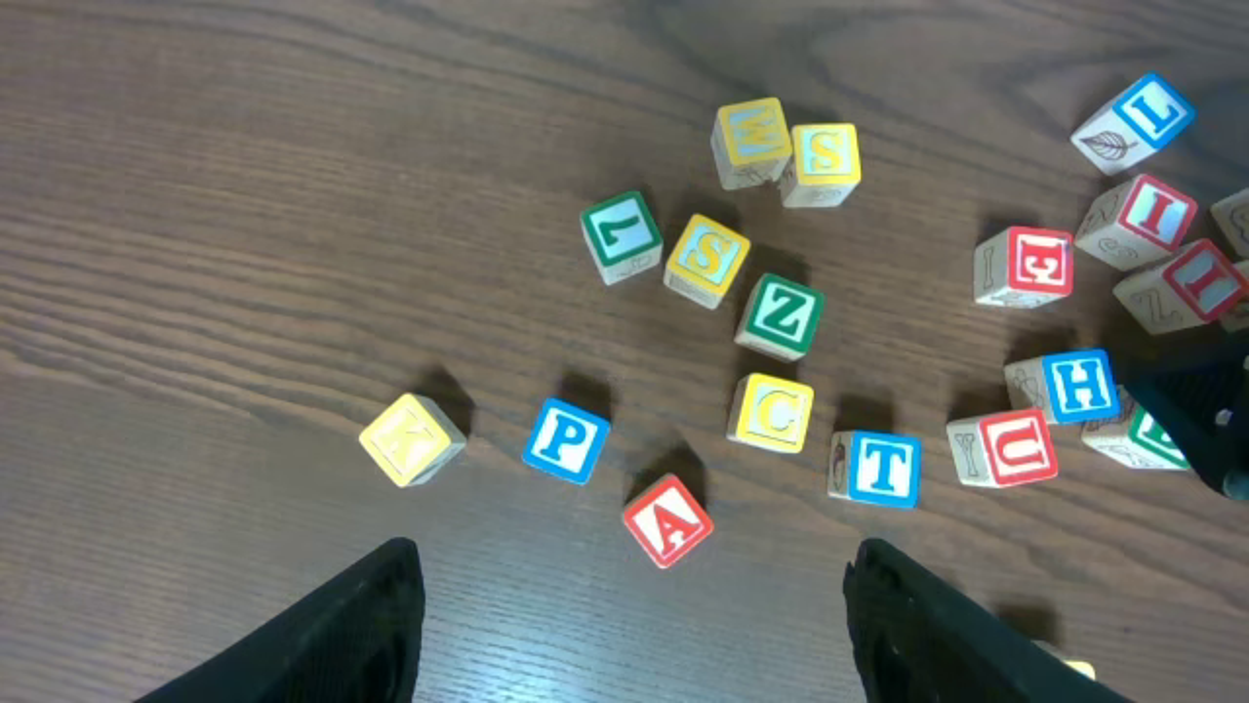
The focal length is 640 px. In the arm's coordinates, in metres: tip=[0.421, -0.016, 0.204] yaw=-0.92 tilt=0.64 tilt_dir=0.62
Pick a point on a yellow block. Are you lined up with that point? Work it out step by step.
Yellow block: pixel (752, 127)
Spot straight below the gripper: (617, 504)
Error right in the picture ≈ 0.061 m
Error up in the picture ≈ 0.176 m
Picture right, in the arm's axes = (cos(yaw), sin(yaw)) = (cos(-0.92), sin(-0.92)) = (0.606, -0.796)
Picture up, in the arm's axes = (-sin(yaw), cos(yaw)) = (0.796, 0.606)
Move = error right × picture right + error up × picture up = 0.061 × (0.606, -0.796) + 0.176 × (0.796, 0.606) = (0.177, 0.058) m
Goal = tip + move = (0.421, -0.016) + (0.177, 0.058) = (0.598, 0.042) m
Length of the move = √(0.177² + 0.058²) = 0.186 m
Lined up (within 0.02 m)? 0.186 ≥ 0.02, so no
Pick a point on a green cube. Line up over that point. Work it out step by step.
Green cube: pixel (777, 325)
Spot straight below the gripper: (617, 504)
Error right in the picture ≈ 0.070 m
Error up in the picture ≈ 0.081 m
Picture right, in the arm's axes = (cos(yaw), sin(yaw)) = (cos(-0.92), sin(-0.92)) = (0.606, -0.796)
Picture up, in the arm's axes = (-sin(yaw), cos(yaw)) = (0.796, 0.606)
Move = error right × picture right + error up × picture up = 0.070 × (0.606, -0.796) + 0.081 × (0.796, 0.606) = (0.107, -0.007) m
Goal = tip + move = (0.421, -0.016) + (0.107, -0.007) = (0.528, -0.023) m
Length of the move = √(0.107² + (-0.007)²) = 0.107 m
Lined up before moving (within 0.02 m)? 0.107 ≥ 0.02, so no
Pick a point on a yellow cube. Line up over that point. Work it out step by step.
Yellow cube: pixel (709, 254)
Spot straight below the gripper: (617, 504)
Error right in the picture ≈ 0.040 m
Error up in the picture ≈ 0.113 m
Picture right, in the arm's axes = (cos(yaw), sin(yaw)) = (cos(-0.92), sin(-0.92)) = (0.606, -0.796)
Picture up, in the arm's axes = (-sin(yaw), cos(yaw)) = (0.796, 0.606)
Move = error right × picture right + error up × picture up = 0.040 × (0.606, -0.796) + 0.113 × (0.796, 0.606) = (0.114, 0.037) m
Goal = tip + move = (0.421, -0.016) + (0.114, 0.037) = (0.535, 0.021) m
Length of the move = √(0.114² + 0.037²) = 0.120 m
Lined up before moving (within 0.02 m)? 0.120 ≥ 0.02, so no
